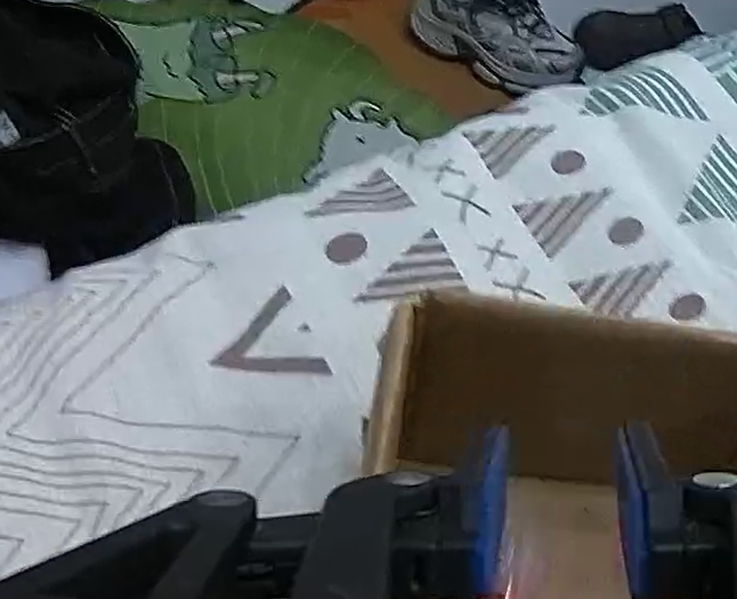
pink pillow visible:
0
front-most of the spot at column 461, row 144, the spot at column 144, row 485:
the spot at column 144, row 485
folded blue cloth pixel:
can't see any folded blue cloth
